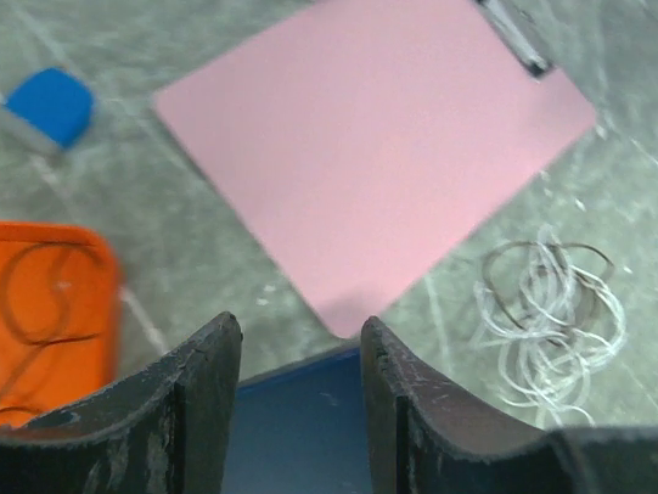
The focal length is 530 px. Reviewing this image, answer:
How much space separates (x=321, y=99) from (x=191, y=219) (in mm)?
135

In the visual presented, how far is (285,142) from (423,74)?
0.437ft

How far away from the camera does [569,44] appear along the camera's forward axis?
0.478 m

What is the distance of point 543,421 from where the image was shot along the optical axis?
0.393 metres

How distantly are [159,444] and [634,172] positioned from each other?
500mm

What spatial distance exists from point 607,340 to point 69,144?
425 millimetres

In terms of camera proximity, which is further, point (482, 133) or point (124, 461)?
point (482, 133)

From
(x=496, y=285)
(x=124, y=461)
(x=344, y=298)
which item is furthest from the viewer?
(x=496, y=285)

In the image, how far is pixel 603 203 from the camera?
450mm

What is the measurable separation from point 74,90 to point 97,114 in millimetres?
23

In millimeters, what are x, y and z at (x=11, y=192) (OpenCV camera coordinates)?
(-201, -34, 328)

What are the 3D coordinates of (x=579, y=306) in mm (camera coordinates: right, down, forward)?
(201, 48, 423)

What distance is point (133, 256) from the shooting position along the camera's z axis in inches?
13.38

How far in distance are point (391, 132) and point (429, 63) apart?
7.3 cm

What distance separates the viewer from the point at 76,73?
0.355m

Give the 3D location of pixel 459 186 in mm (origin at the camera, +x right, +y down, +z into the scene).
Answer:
(102, -47, 414)

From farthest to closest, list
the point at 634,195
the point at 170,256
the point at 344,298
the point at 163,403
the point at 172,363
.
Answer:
1. the point at 634,195
2. the point at 344,298
3. the point at 170,256
4. the point at 172,363
5. the point at 163,403

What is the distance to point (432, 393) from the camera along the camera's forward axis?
0.293 feet

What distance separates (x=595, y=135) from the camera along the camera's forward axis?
1.521 feet

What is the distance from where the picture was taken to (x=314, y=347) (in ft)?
1.177

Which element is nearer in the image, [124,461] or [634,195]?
[124,461]

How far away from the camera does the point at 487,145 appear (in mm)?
429

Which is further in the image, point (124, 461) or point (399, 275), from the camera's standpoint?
point (399, 275)
